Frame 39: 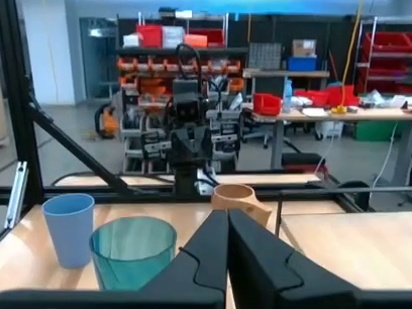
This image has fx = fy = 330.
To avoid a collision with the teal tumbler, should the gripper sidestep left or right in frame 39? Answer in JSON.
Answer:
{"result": "right"}
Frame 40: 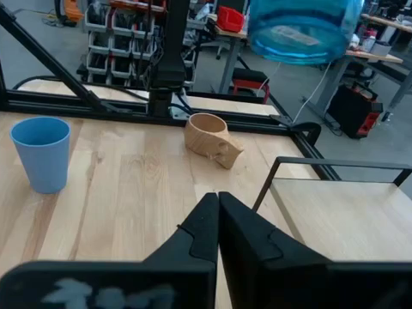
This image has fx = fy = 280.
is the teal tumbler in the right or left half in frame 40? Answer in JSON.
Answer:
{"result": "right"}
